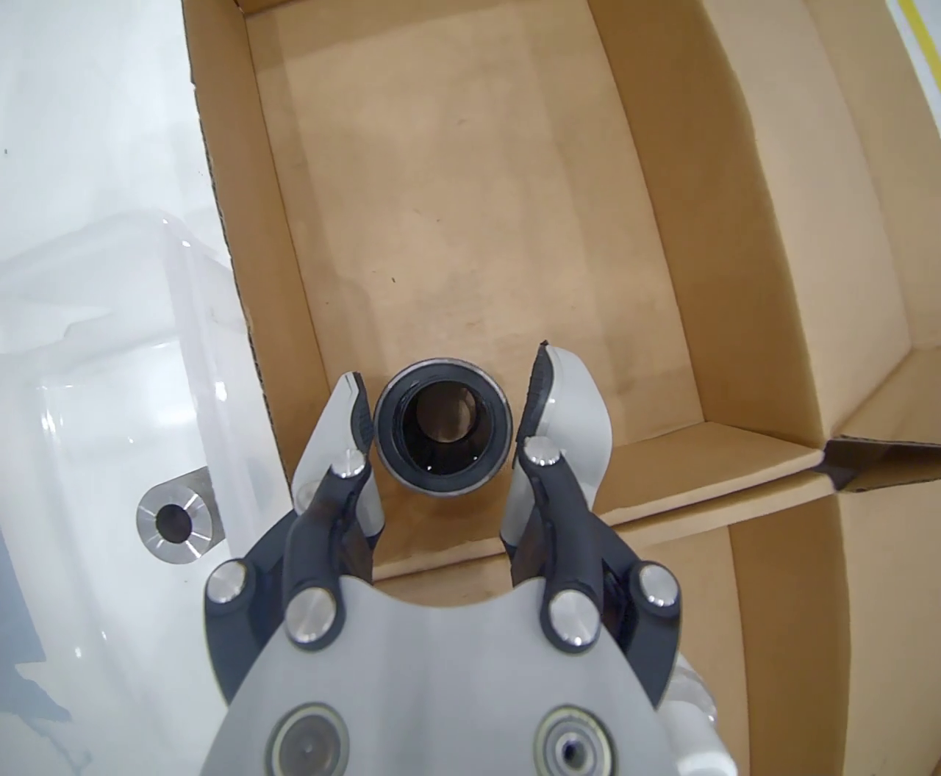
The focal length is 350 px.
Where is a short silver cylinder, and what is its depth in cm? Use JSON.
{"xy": [177, 522], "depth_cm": 15.4}
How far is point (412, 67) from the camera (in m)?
0.193
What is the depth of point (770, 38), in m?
0.134
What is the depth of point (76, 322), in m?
0.153
